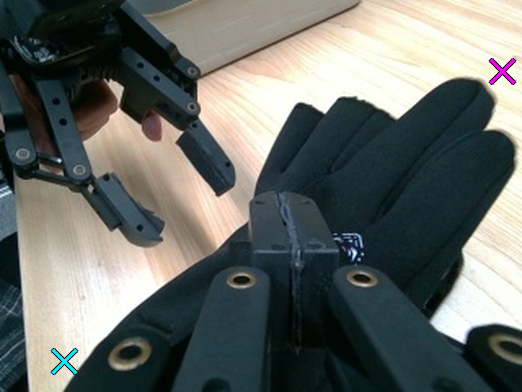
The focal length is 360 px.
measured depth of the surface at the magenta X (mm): 297
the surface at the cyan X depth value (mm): 196
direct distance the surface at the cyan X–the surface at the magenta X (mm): 382
